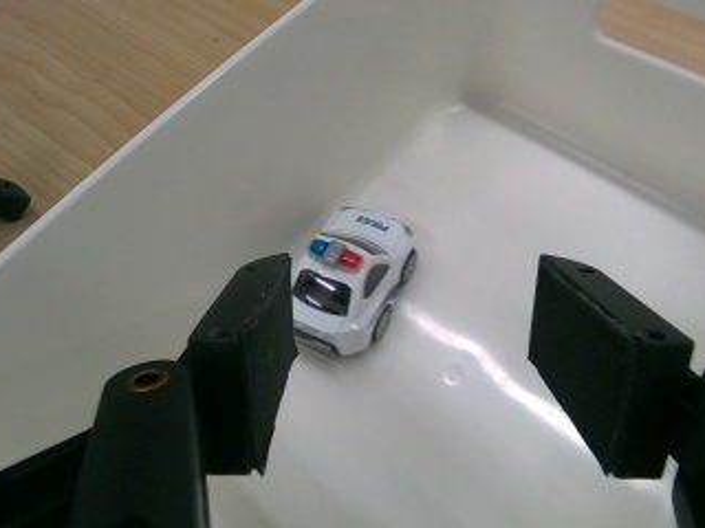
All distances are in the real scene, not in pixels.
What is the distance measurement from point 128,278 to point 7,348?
38 millimetres

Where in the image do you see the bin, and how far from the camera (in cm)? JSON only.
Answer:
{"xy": [124, 207], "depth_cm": 14.6}

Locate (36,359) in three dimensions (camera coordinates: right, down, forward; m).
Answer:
(-0.097, 0.029, 0.149)

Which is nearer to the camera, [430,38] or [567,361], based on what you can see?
[567,361]

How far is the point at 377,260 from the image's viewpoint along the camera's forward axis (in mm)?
185

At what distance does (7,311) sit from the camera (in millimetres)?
135

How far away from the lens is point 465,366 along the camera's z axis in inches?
7.44

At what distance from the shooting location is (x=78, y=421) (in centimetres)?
17.3

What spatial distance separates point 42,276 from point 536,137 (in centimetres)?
20.9

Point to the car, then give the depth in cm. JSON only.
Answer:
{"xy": [351, 282], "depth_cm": 17.8}

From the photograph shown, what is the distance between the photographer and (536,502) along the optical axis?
0.543 feet

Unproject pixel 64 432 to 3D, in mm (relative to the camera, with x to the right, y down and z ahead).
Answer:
(-101, 59, 171)

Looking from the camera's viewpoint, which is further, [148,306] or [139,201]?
[148,306]

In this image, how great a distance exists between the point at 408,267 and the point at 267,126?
3.09 inches

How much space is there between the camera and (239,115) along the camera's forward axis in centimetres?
15.9

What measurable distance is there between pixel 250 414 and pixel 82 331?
108mm

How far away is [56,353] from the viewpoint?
15.3cm

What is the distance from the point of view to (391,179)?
9.10 inches

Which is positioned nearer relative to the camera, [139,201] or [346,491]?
[139,201]
